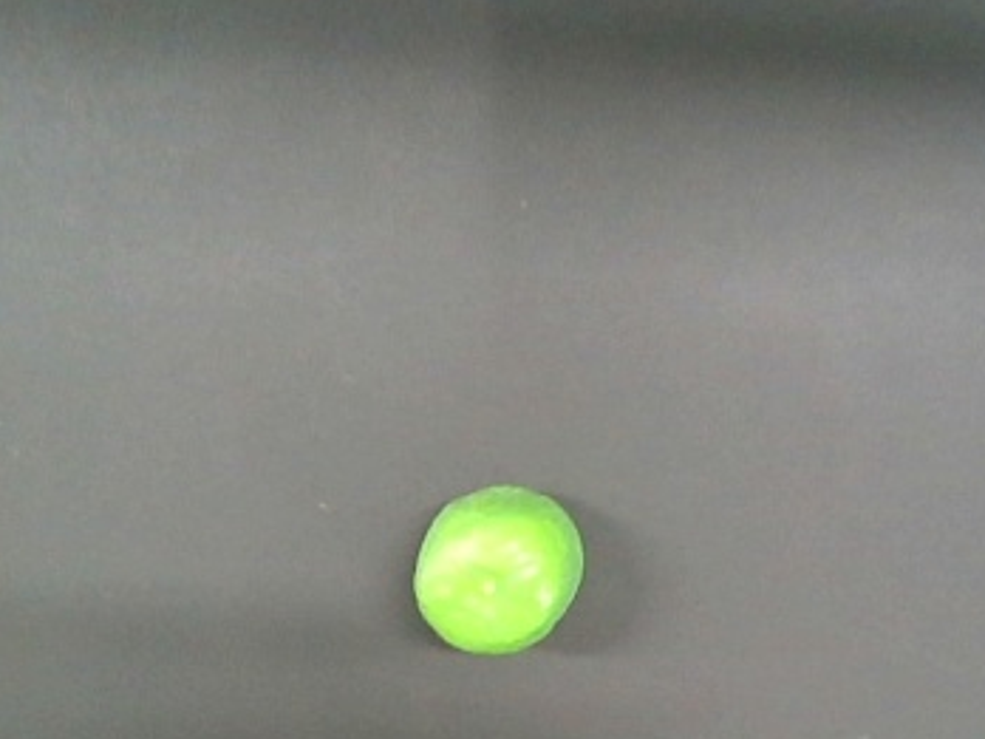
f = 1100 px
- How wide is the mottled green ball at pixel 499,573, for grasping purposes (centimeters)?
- 7.3 cm
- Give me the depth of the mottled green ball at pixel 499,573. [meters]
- 0.463 m
